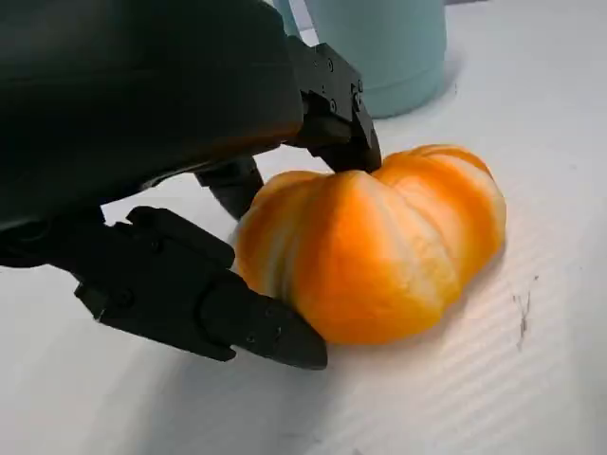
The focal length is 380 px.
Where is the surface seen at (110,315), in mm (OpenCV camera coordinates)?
(-40, 17, 75)

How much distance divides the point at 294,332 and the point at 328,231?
3.1 centimetres

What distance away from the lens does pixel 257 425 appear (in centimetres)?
12.8

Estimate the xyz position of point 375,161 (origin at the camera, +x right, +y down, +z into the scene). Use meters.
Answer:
(0.026, -0.026, 0.146)

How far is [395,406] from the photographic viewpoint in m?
0.118

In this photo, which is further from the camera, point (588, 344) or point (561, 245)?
point (561, 245)

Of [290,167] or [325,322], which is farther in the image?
[290,167]

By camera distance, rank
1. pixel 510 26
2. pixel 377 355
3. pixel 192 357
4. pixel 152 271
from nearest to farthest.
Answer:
pixel 152 271 → pixel 377 355 → pixel 192 357 → pixel 510 26

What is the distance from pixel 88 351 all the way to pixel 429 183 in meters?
0.173

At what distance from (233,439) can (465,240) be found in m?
0.104

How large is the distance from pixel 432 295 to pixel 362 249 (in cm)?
2.6

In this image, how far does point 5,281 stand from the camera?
0.247 metres

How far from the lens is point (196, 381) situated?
148 mm

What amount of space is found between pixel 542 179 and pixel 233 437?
0.161m

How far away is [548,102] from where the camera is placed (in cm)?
19.4

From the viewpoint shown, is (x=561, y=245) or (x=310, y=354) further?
(x=561, y=245)

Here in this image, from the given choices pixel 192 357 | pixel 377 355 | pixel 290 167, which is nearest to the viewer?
pixel 377 355

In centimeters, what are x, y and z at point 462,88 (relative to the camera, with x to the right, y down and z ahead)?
(9.5, -8.7, 22.9)

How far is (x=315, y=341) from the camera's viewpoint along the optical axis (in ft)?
0.382

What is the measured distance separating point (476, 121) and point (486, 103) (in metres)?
0.018

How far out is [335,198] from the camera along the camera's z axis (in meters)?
0.116

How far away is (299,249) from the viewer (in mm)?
117

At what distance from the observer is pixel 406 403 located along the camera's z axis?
0.117 meters
